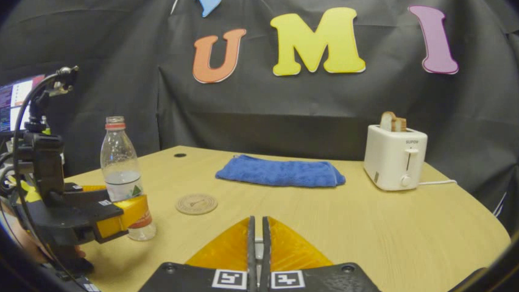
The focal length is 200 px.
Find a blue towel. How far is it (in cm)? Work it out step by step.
Location: (299, 174)
Opposite edges: (224, 167), (344, 177)
Size in pixels = √((344 - 224)² + (177 - 167)²) = 120 px
Actual size ≈ 35.4 cm
Distance from the camera = focal length · actual size / size in pixels = 200 · 35.4 / 120 = 59.0 cm
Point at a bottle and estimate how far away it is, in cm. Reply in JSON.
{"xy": [120, 170], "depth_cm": 21.5}
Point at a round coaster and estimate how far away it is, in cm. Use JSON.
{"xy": [196, 204], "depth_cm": 39.9}
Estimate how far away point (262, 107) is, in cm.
86.1
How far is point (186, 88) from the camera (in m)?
1.104
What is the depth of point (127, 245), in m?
0.230
